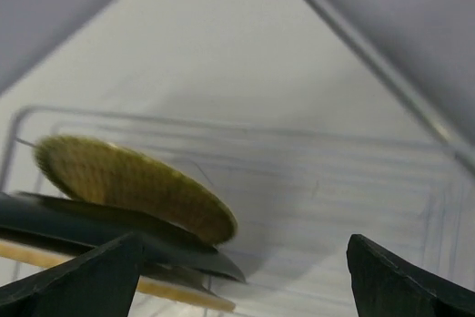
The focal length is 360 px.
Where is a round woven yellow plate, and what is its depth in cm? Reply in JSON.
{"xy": [92, 170], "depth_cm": 26.8}
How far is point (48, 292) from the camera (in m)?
0.09
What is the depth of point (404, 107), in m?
0.36
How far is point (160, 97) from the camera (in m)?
0.42
